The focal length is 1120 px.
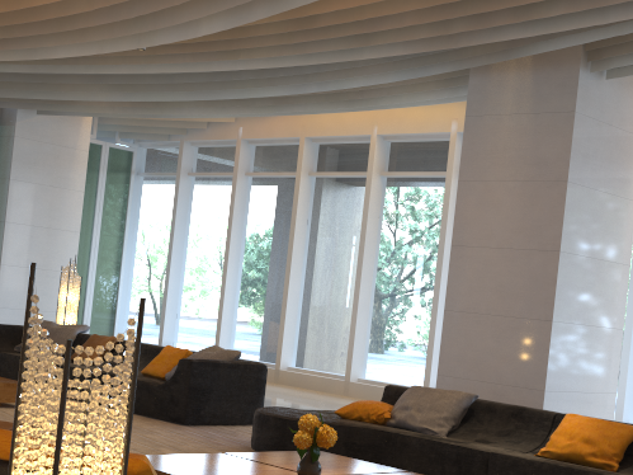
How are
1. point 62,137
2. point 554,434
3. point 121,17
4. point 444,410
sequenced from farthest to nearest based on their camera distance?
point 62,137
point 121,17
point 444,410
point 554,434

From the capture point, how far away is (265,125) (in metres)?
16.7

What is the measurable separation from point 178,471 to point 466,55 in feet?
19.1

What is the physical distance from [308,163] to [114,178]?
4.03 m

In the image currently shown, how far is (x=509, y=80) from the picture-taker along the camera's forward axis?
10.5m

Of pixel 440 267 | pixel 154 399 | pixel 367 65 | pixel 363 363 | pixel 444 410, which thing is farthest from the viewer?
pixel 363 363

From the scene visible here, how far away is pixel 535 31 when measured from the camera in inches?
356

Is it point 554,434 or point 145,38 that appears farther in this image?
point 145,38

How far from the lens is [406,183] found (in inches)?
586

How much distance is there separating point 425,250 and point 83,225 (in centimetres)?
634

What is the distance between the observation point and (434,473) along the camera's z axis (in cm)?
768

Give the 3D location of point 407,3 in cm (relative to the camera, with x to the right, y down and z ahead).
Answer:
(79, -200, 976)

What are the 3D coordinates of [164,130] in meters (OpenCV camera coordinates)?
(-2.39, -1.68, 18.14)

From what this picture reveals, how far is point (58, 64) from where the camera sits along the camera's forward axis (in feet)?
43.8

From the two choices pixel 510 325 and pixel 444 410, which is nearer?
pixel 444 410

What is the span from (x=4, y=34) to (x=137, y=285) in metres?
6.93

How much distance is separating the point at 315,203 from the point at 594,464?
30.6ft

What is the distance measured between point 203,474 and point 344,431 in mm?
2375

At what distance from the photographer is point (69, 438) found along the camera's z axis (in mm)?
2347

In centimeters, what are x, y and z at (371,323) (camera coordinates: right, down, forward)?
(73, 115, 1502)

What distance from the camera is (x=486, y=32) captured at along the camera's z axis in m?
9.50

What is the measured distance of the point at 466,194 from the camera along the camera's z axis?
35.2 feet

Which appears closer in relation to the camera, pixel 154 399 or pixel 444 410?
pixel 444 410
